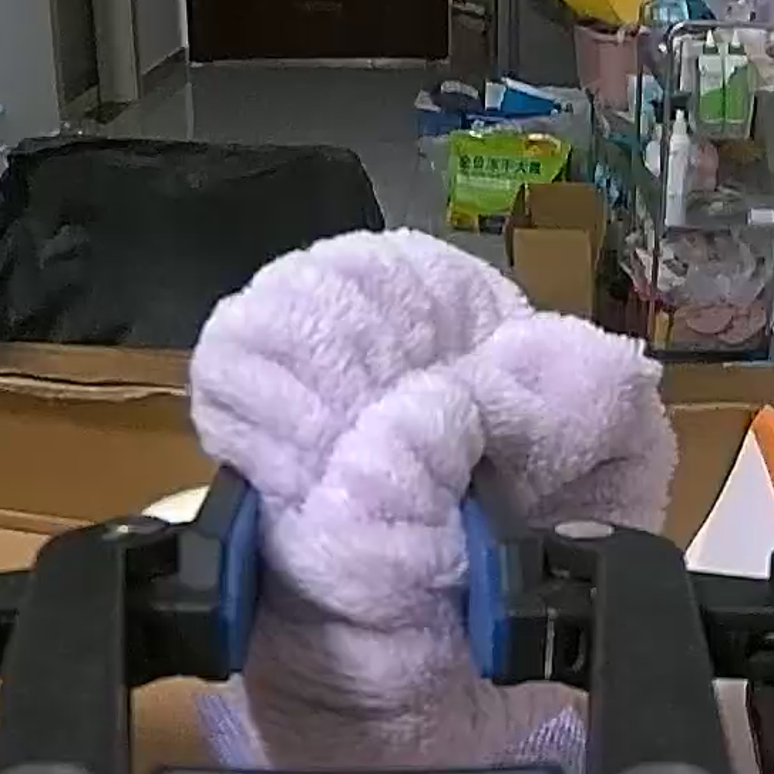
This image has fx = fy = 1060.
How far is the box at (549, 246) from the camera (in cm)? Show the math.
Actual size ≈ 18.3 cm
Edge pixels: (507, 240), (600, 254)
Size in the image = sqrt((600 - 507)^2 + (254 - 240)^2) = 94 px
Depth = focal length * actual size / size in the image = 1060 * 18.3 / 94 = 206.4 cm
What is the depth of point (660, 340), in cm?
201.4
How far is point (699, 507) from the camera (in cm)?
32.6
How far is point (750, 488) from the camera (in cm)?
29.8
